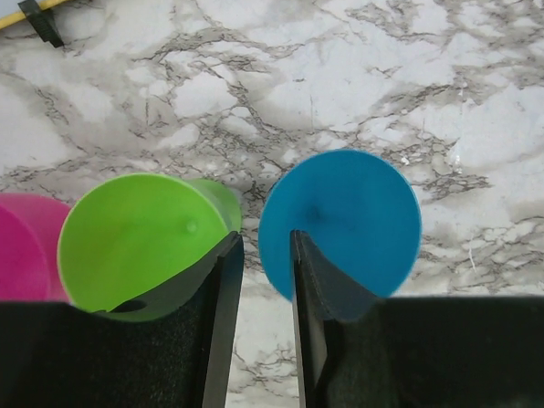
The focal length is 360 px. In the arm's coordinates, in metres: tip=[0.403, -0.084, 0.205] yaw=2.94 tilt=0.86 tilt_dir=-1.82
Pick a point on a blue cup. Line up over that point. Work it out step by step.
Blue cup: at (346, 197)
Spot straight below the gripper: (265, 230)
Offset right in the picture ≈ 0.043 m
Offset up in the picture ≈ 0.016 m
Picture right, in the arm's axes = (cos(yaw), sin(yaw)) = (cos(2.94), sin(2.94)) = (-0.980, 0.200)
Picture up, in the arm's axes = (-sin(yaw), cos(yaw)) = (-0.200, -0.980)
Move = offset right × picture right + offset up × picture up = 0.043 × (-0.980, 0.200) + 0.016 × (-0.200, -0.980) = (-0.045, -0.007) m
New position = tip + move = (0.403, -0.084) + (-0.045, -0.007) = (0.358, -0.091) m
Distance to move = √((-0.045)² + (-0.007)²) = 0.046 m
Lined up before moving (within 0.02 m)? 0.046 ≥ 0.02, so no
